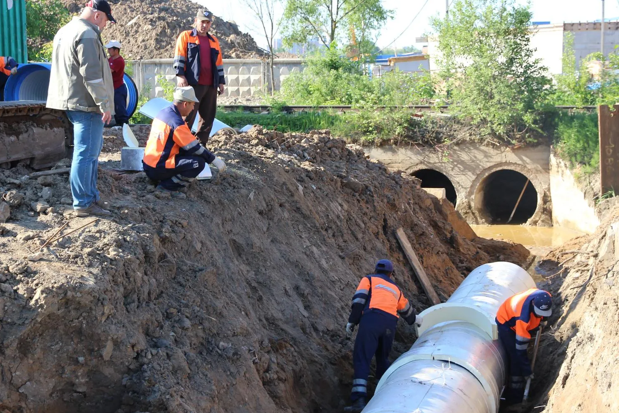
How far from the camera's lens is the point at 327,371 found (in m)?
7.32

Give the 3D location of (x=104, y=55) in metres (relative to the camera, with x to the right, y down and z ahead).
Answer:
(-1.83, -1.34, 6.08)

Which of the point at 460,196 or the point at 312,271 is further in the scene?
the point at 460,196

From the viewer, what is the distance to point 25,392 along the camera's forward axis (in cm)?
463

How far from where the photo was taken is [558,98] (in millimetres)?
21282

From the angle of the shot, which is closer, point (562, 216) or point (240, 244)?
point (240, 244)

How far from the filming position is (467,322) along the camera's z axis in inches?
309

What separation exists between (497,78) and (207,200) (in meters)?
14.3

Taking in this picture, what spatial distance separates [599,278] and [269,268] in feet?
12.5

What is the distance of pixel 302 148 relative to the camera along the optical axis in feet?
37.7

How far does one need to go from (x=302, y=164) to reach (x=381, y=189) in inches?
84.8

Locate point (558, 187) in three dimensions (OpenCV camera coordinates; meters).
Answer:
(6.84, -0.52, 18.96)

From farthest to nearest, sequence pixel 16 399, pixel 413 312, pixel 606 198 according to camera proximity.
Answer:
pixel 606 198 > pixel 413 312 > pixel 16 399

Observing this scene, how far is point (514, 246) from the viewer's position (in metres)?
14.9

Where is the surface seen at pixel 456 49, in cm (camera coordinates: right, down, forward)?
(437, -467, 2046)

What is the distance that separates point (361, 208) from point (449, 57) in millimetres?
10955

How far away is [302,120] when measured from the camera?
20400 mm

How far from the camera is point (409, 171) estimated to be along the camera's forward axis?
20717mm

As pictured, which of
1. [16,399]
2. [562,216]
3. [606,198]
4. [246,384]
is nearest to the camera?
[16,399]

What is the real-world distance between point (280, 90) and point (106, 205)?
2423cm

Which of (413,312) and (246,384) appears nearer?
(246,384)

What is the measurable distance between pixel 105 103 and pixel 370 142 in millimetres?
15085

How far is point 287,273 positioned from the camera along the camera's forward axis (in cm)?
823
